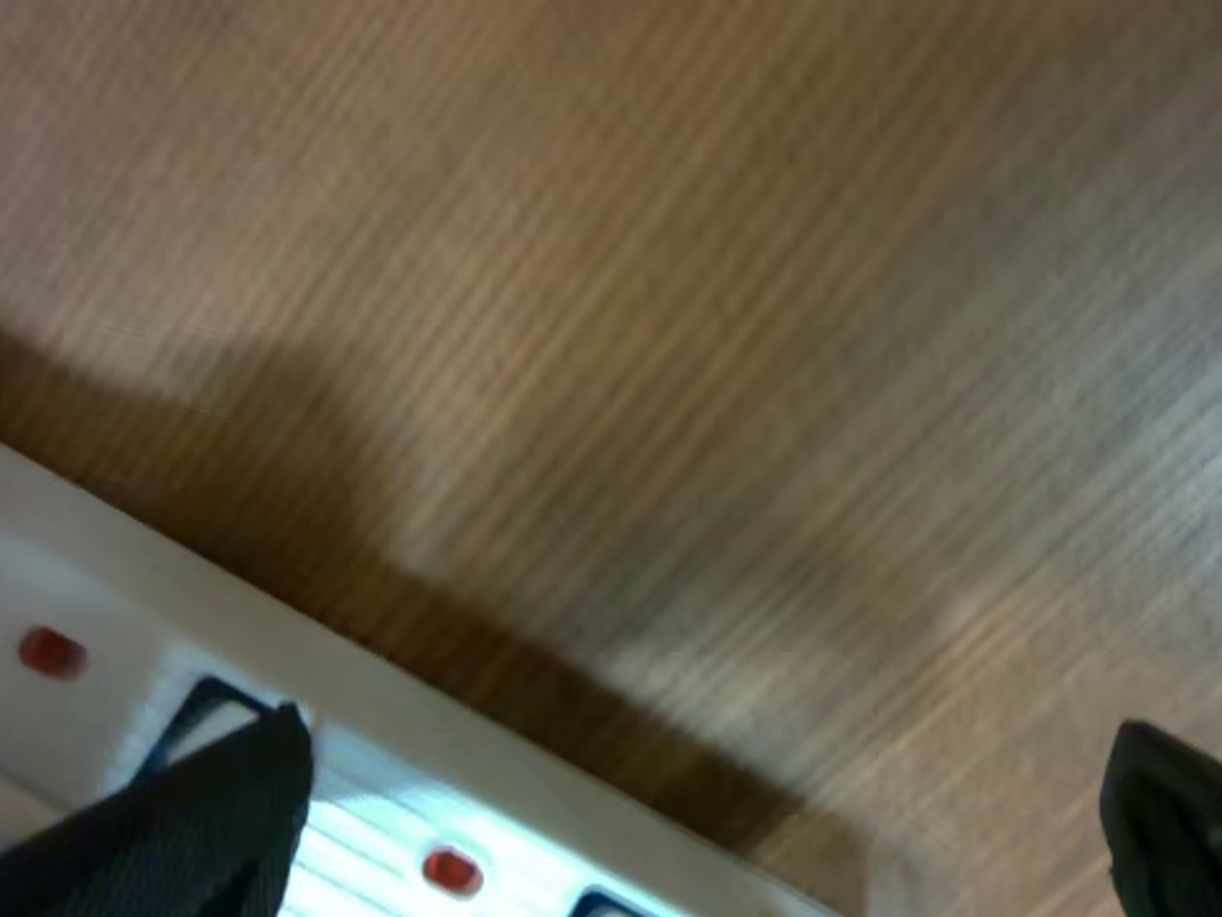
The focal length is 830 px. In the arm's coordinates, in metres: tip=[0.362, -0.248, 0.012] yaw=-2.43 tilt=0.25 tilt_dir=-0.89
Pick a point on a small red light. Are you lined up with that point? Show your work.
Small red light: pixel (49, 653)
Where the gripper would land: (705, 670)
Offset right in the image: about -0.080 m
Offset up in the image: about 0.010 m
Image right, in the arm's axes = (cos(yaw), sin(yaw)) = (cos(-2.43), sin(-2.43)) = (-0.757, -0.653)
Image up, in the arm's axes = (-sin(yaw), cos(yaw)) = (0.653, -0.757)
Move = offset right * image right + offset up * image up = -0.080 * (-0.757, -0.653) + 0.010 * (0.653, -0.757) = (0.067, 0.045) m
Goal = tip + move = (0.362, -0.248) + (0.067, 0.045) = (0.429, -0.203) m
Length of the move = sqrt(0.067^2 + 0.045^2) = 0.081 m
Lined up (within 0.02 m)? 0.081 >= 0.02, so no
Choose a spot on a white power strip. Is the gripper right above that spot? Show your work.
White power strip: pixel (29, 559)
Where the gripper would land: (705, 670)
Offset right in the image: about -0.082 m
Offset up in the image: about 0.022 m
Image right, in the arm's axes = (cos(yaw), sin(yaw)) = (cos(-2.43), sin(-2.43)) = (-0.757, -0.653)
Image up, in the arm's axes = (-sin(yaw), cos(yaw)) = (0.653, -0.757)
Move = offset right * image right + offset up * image up = -0.082 * (-0.757, -0.653) + 0.022 * (0.653, -0.757) = (0.076, 0.037) m
Goal = tip + move = (0.362, -0.248) + (0.076, 0.037) = (0.438, -0.211) m
Length of the move = sqrt(0.076^2 + 0.037^2) = 0.085 m
Lined up (within 0.02 m)? 0.085 >= 0.02, so no
